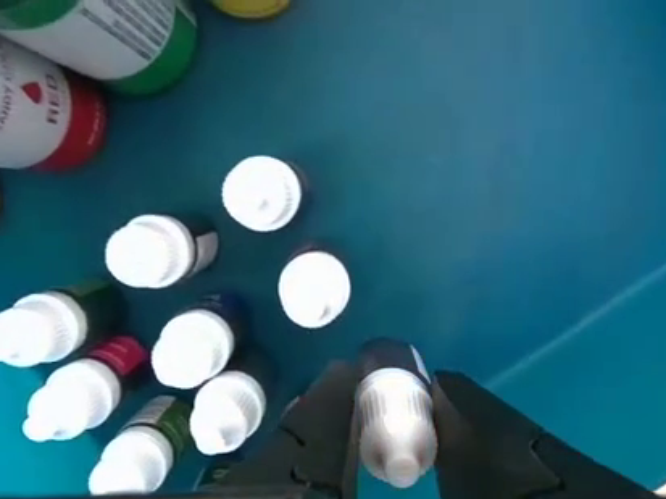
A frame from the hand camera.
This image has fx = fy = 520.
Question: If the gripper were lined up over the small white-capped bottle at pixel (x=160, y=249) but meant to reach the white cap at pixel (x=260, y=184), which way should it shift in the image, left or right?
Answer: Right

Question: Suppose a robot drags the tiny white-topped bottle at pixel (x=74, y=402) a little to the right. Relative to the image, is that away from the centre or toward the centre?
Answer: Toward the centre

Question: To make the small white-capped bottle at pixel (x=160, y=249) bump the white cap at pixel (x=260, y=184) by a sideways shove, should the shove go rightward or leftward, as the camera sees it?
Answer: Rightward

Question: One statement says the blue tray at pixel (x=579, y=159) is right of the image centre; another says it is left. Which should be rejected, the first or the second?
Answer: The second

